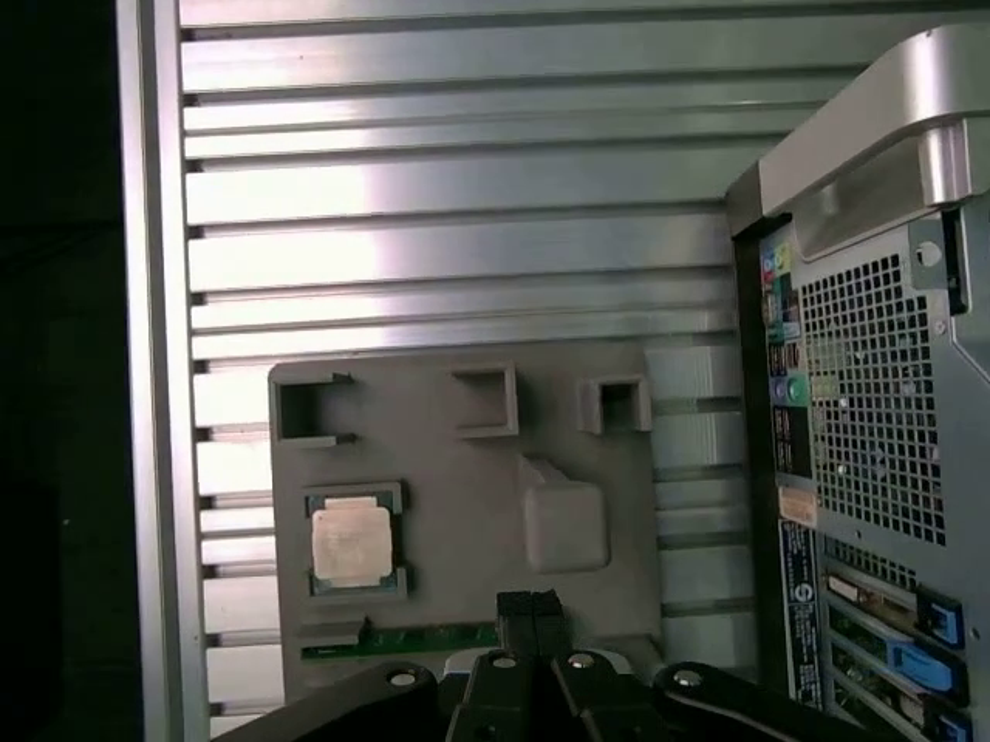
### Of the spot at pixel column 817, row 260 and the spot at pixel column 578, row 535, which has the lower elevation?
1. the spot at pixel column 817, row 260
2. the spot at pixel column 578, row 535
1

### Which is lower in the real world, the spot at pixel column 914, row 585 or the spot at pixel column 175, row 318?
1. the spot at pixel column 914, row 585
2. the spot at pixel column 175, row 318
2

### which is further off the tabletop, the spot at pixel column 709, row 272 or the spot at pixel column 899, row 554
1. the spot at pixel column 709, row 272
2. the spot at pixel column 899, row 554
2

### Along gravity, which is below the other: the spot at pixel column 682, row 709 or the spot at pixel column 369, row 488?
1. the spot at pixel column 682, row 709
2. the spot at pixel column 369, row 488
2

